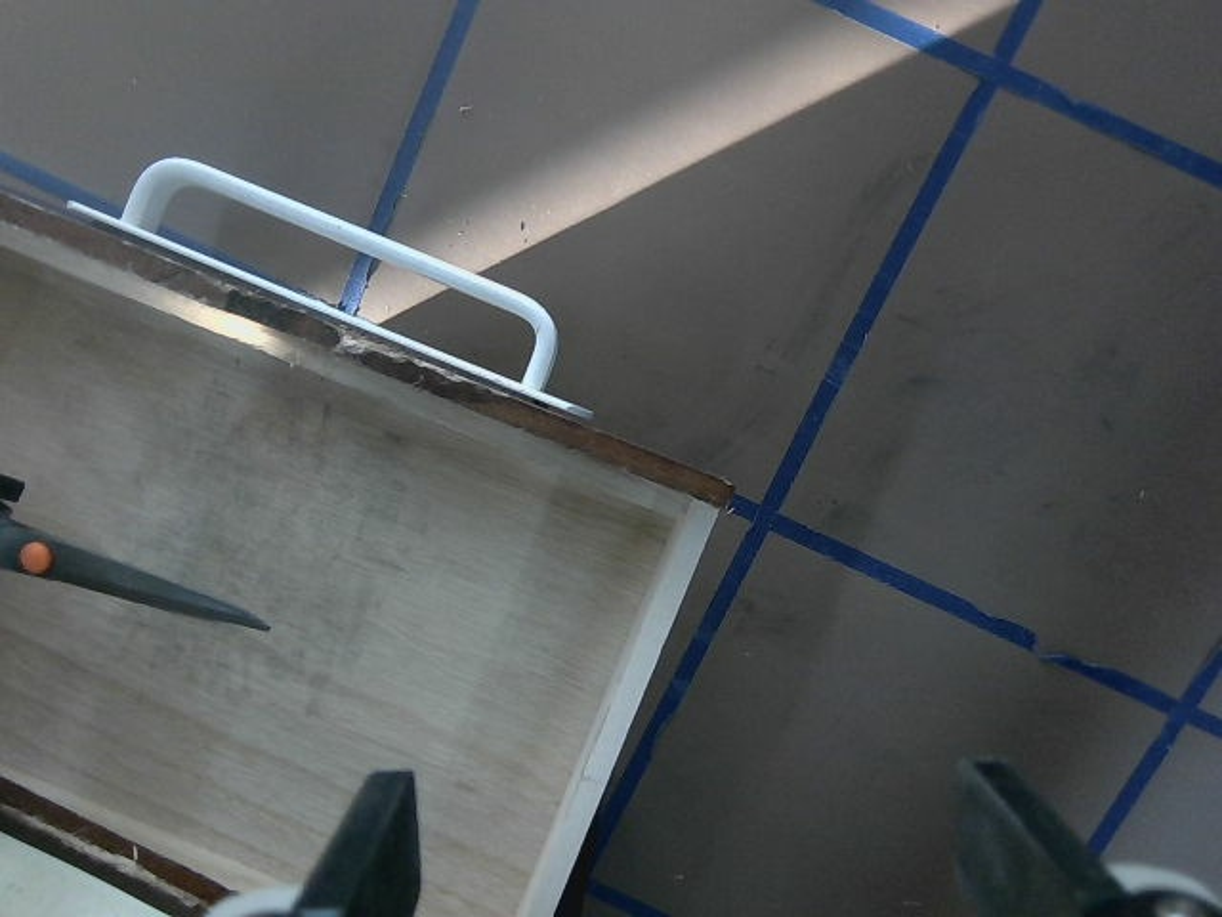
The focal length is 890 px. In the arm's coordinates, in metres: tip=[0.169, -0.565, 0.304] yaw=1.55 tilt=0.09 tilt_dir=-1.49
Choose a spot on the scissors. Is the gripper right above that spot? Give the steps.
Scissors: pixel (31, 553)
Where the gripper would land: (691, 577)
Offset right in the picture ≈ -0.238 m
Offset up in the picture ≈ 0.011 m
Picture right, in the arm's axes = (cos(yaw), sin(yaw)) = (cos(1.55), sin(1.55)) = (0.021, 1.000)
Picture up, in the arm's axes = (-sin(yaw), cos(yaw)) = (-1.000, 0.021)
Move = offset right × picture right + offset up × picture up = -0.238 × (0.021, 1.000) + 0.011 × (-1.000, 0.021) = (-0.016, -0.238) m
New position = tip + move = (0.169, -0.565) + (-0.016, -0.238) = (0.153, -0.803) m
Distance to move = √((-0.016)² + (-0.238)²) = 0.239 m
Lined up (within 0.02 m)? 0.239 ≥ 0.02, so no
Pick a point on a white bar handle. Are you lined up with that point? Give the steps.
White bar handle: pixel (167, 176)
Where the gripper would land: (691, 577)
Offset right in the picture ≈ -0.186 m
Offset up in the picture ≈ 0.145 m
Picture right, in the arm's axes = (cos(yaw), sin(yaw)) = (cos(1.55), sin(1.55)) = (0.021, 1.000)
Picture up, in the arm's axes = (-sin(yaw), cos(yaw)) = (-1.000, 0.021)
Move = offset right × picture right + offset up × picture up = -0.186 × (0.021, 1.000) + 0.145 × (-1.000, 0.021) = (-0.149, -0.183) m
New position = tip + move = (0.169, -0.565) + (-0.149, -0.183) = (0.020, -0.748) m
Distance to move = √((-0.149)² + (-0.183)²) = 0.236 m
Lined up (within 0.02 m)? 0.236 ≥ 0.02, so no
